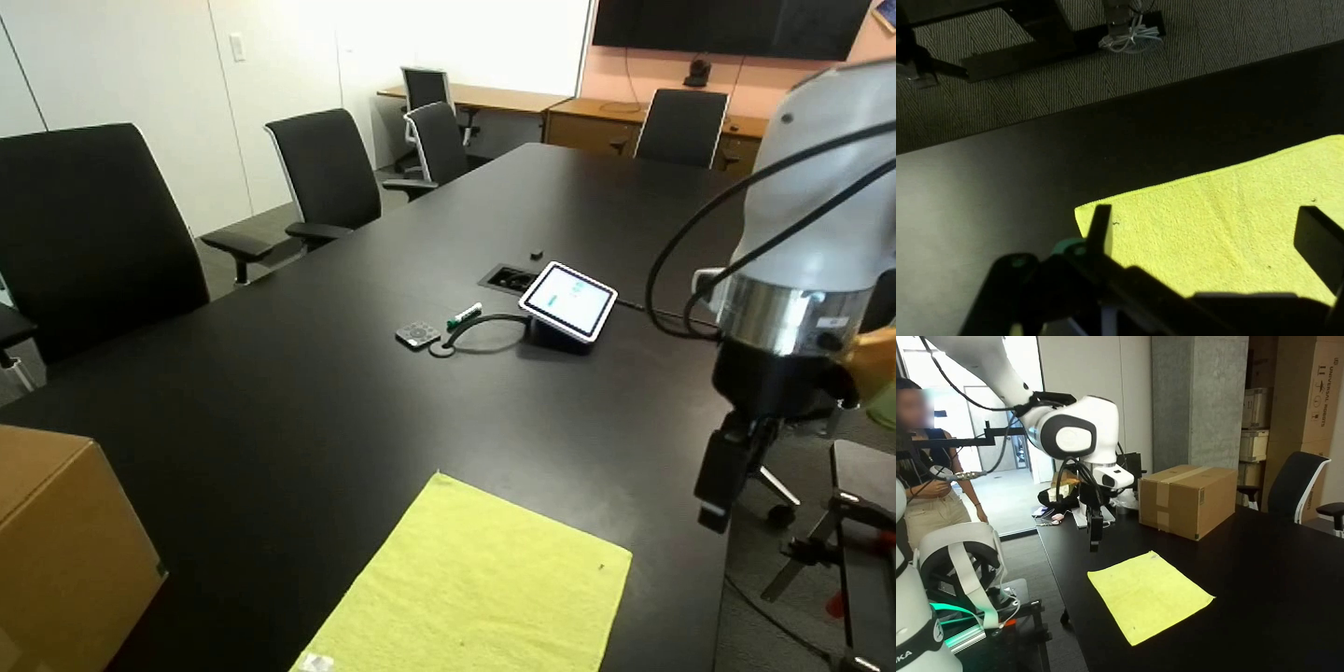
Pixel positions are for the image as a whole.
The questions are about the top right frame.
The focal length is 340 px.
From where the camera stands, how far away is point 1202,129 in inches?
16.60

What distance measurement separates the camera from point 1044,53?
1117mm

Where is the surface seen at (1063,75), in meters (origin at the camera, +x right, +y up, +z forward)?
(-0.188, 0.311, 1.166)

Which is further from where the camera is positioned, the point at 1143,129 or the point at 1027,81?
the point at 1027,81

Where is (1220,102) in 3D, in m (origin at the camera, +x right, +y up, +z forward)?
(0.123, 0.081, 0.416)

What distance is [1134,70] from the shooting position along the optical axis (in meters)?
1.139

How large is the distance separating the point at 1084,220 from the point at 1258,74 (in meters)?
0.280

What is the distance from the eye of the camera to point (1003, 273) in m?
0.104

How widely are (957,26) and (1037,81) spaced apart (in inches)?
12.68

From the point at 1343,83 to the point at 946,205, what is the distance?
1.691 feet

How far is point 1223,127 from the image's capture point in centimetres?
42.1

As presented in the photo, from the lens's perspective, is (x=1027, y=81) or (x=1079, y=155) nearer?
(x=1079, y=155)

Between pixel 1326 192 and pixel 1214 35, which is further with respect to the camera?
pixel 1214 35

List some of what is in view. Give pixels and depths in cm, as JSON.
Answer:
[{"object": "cloth", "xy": [1195, 233], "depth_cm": 44.1}]

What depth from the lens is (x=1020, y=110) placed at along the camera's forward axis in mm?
1197

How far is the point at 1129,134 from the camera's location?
422mm

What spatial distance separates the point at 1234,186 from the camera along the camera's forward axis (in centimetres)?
43.1

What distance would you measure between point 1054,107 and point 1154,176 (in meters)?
0.829
